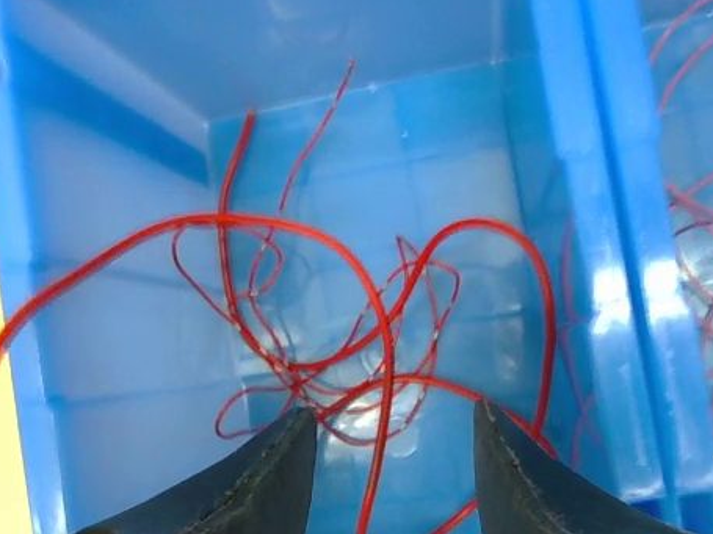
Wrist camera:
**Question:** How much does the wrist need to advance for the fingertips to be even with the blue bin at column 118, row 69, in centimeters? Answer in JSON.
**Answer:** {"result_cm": 11.0}

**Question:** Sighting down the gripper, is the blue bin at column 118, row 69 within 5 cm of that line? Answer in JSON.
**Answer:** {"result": false}

